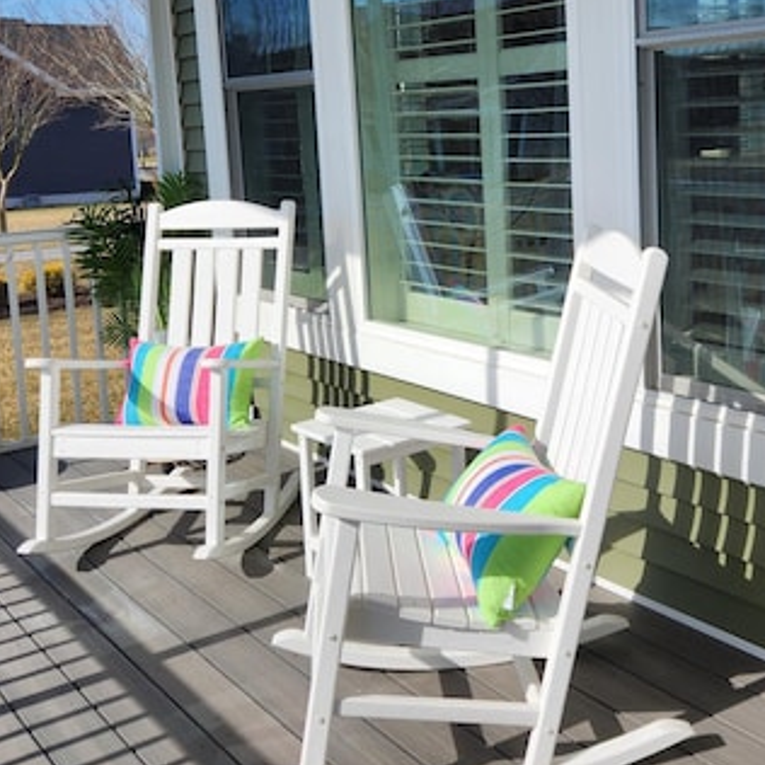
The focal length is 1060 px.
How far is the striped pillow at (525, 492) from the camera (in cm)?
205.3
